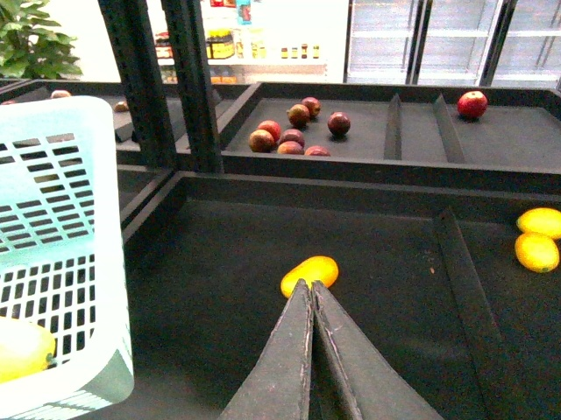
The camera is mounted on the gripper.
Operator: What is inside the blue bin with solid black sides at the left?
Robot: The container at the left is white or pale with slots, not blue with solid black sides; a yellow item is inside.
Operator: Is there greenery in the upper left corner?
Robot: Yes, green leaves are there.
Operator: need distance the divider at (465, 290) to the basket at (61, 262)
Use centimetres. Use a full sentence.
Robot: Measured point to point, the divider at (465, 290) and the basket at (61, 262) are 62.8 centimeters apart.
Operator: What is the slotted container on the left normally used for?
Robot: Holding and carrying items
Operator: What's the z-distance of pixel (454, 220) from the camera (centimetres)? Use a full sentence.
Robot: The image puts pixel (454, 220) at a depth of 73.4 centimeters.
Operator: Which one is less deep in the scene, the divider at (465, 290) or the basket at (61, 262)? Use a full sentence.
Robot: Between the basket at (61, 262) and the divider at (465, 290), the nearer to the camera turns out to be the basket.
